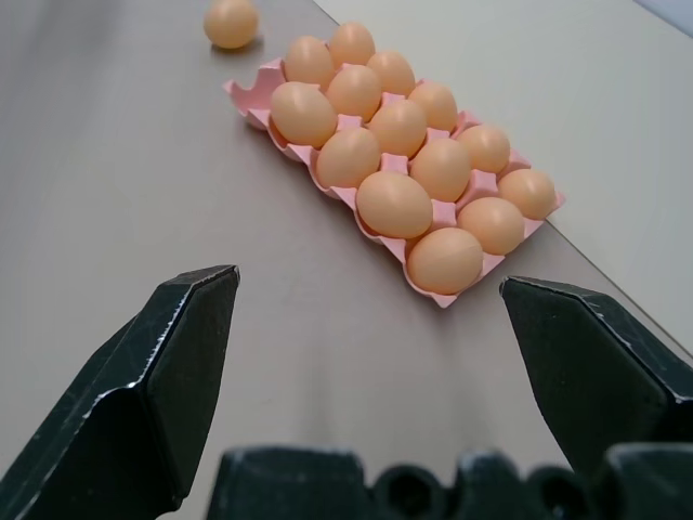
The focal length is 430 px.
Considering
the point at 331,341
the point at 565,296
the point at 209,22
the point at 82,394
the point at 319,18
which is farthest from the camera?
the point at 319,18

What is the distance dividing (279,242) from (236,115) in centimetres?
12.5

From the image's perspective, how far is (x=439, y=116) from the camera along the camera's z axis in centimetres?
31.3

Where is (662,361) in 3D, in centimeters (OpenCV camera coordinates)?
(4.6, 1.5, 6.1)

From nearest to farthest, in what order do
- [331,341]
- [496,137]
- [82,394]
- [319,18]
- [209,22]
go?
[82,394] < [331,341] < [496,137] < [209,22] < [319,18]

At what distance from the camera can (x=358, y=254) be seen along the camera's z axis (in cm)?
28.9

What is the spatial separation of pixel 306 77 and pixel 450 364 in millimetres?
232

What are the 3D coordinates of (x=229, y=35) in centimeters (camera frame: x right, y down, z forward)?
(-9.5, -18.9, 36.1)

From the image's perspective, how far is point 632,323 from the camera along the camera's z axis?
6.8 cm

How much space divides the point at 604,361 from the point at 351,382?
0.607ft

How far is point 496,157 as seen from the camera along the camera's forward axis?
297mm

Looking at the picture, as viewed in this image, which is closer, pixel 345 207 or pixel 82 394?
pixel 82 394

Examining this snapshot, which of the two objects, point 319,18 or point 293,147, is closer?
point 293,147

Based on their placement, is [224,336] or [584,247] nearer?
[224,336]

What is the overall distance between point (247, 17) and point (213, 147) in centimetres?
13.1

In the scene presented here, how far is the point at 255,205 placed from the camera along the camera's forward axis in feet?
0.979

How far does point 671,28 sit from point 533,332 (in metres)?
0.631

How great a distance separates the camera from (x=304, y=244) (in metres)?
0.287

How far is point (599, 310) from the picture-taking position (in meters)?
0.071

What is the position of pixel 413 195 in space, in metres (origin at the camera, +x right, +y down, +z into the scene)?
(0.043, -0.037, 0.255)

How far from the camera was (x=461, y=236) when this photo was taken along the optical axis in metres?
0.252

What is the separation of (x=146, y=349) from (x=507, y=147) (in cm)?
29.2

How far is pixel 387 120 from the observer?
0.967ft
